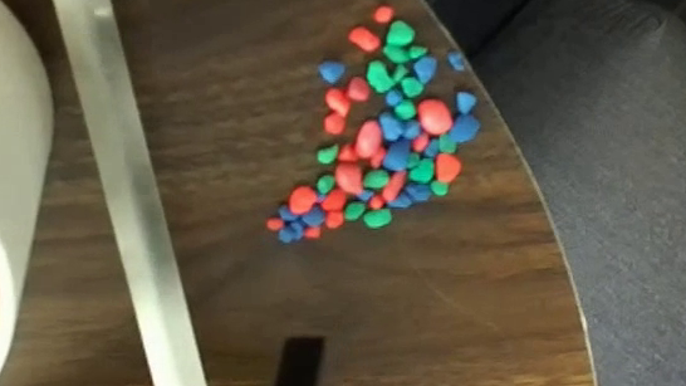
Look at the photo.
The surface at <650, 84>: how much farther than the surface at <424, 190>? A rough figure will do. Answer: 80 cm
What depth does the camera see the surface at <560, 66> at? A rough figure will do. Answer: 116 cm
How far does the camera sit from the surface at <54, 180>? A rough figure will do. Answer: 26 cm
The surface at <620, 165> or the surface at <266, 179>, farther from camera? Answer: The surface at <620, 165>
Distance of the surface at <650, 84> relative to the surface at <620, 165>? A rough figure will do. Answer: 10 cm
